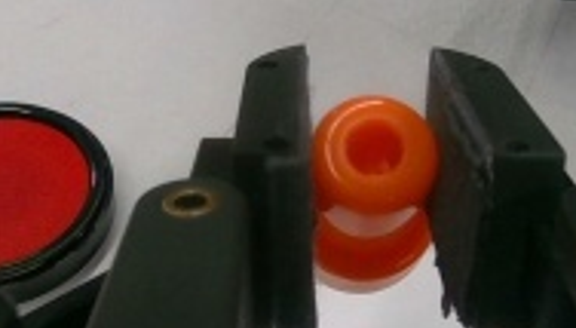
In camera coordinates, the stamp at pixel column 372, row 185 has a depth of 9.9 cm.
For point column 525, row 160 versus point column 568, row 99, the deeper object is point column 568, row 99.
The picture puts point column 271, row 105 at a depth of 9.3 cm.
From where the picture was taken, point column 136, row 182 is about 22.5 cm away.
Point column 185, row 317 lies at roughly 6.1 cm from the camera.
